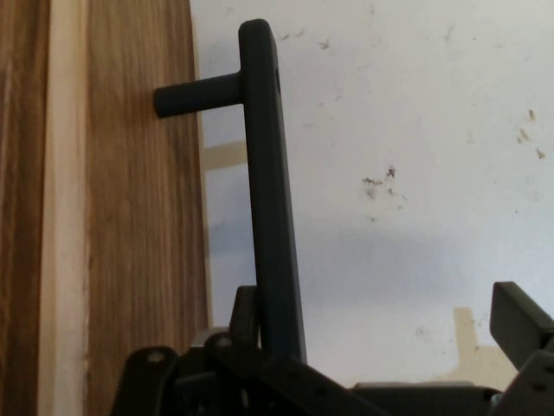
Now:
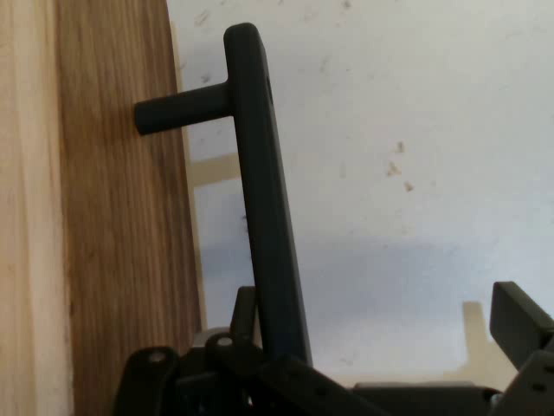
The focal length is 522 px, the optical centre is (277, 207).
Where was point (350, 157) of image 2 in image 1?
[478, 123]
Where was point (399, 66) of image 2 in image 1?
[529, 35]
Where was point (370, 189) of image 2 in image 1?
[499, 155]
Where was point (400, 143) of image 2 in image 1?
[531, 111]
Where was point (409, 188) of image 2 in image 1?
[541, 155]
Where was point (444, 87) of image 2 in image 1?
out of view
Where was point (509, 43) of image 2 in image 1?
out of view
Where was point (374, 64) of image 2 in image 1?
[503, 33]
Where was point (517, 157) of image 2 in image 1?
out of view
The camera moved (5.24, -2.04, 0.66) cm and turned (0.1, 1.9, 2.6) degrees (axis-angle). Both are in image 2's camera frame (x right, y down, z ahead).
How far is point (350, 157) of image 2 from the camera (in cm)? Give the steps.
Match in image 1: (478, 123)
Lens distortion: small
With the camera's turn undone = (478, 123) rotated by (-0.1, -1.9, -2.6) degrees = (454, 116)
Disparity in x = 454 − 350 = 104 px
Pixels from centre = 454 − 277 = 177 px
Depth = (focal length × move right − pixels from centre × move ahead) ÷ disparity = (522 × 5.24 − 177 × 0.66) ÷ 104 = (2735.28 − 116.82) ÷ 104 = 2618.46 ÷ 104 = 25.2 cm
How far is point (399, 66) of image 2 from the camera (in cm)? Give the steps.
Match in image 1: (529, 35)
Lens distortion: small
With the camera's turn undone = (529, 35) rotated by (-0.1, -1.9, -2.6) degrees = (500, 28)
Disparity in x = 500 − 399 = 101 px
Pixels from centre = 500 − 277 = 223 px
Depth = (focal length × move right − pixels from centre × move ahead) ÷ disparity = (522 × 5.24 − 223 × 0.66) ÷ 101 = (2735.28 − 147.18) ÷ 101 = 2588.1 ÷ 101 = 25.6 cm
